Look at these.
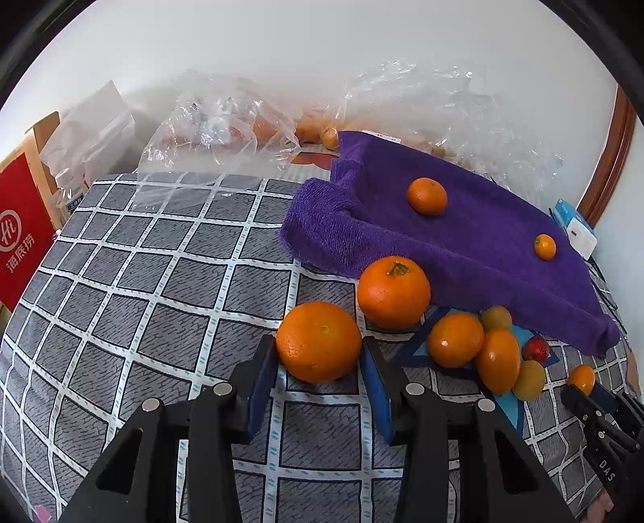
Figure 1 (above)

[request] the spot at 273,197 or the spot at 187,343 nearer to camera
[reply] spot at 187,343
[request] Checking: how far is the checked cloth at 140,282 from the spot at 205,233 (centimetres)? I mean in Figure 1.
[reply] 6.1
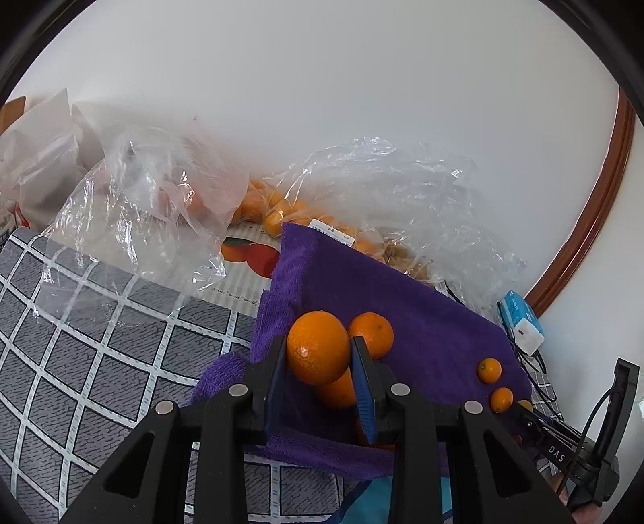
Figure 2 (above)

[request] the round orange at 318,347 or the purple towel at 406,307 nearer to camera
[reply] round orange
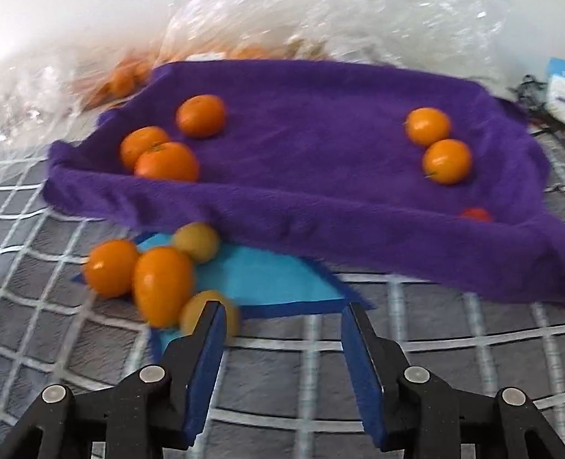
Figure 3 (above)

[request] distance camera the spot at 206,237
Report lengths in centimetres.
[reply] 18.0
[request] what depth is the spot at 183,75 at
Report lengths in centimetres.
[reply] 32.3
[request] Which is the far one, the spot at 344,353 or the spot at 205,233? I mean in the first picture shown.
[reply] spot at 205,233
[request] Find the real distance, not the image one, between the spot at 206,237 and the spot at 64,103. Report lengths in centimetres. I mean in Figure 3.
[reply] 28.7
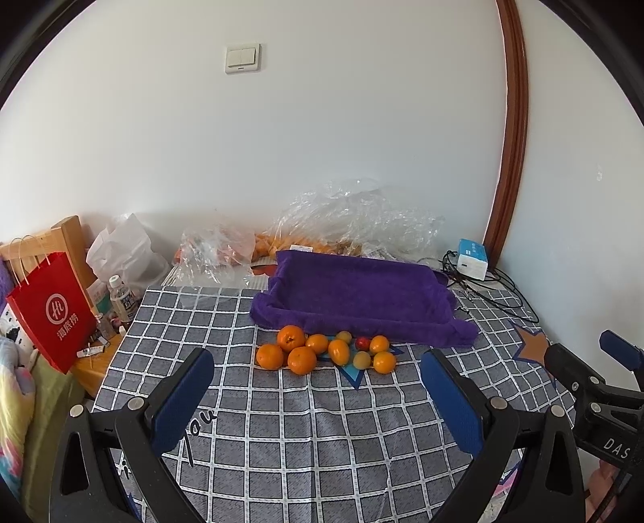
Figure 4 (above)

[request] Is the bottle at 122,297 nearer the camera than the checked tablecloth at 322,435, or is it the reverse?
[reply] checked tablecloth
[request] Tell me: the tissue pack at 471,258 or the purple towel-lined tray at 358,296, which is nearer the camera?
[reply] purple towel-lined tray
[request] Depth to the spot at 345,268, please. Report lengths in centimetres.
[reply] 55.4
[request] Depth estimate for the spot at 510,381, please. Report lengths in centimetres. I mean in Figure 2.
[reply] 24.0
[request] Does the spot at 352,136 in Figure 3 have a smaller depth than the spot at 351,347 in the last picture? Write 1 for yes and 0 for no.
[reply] 1
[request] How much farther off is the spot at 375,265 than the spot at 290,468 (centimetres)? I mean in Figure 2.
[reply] 15.2
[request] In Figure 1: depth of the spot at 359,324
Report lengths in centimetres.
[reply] 13.9
